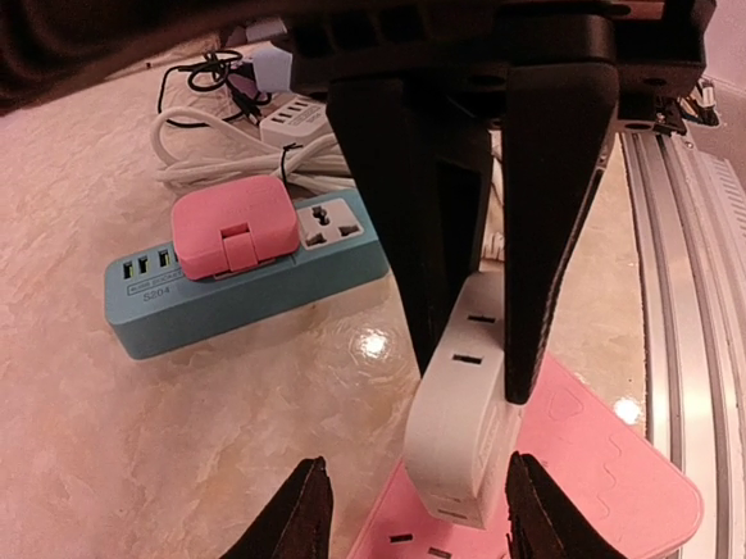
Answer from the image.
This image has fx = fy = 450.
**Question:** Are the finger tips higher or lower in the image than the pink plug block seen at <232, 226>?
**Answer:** Lower

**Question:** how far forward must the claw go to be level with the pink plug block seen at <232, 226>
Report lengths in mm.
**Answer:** Roughly 136 millimeters

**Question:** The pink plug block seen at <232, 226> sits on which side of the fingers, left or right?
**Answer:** Left

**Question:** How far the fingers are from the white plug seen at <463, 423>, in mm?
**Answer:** Roughly 19 millimeters

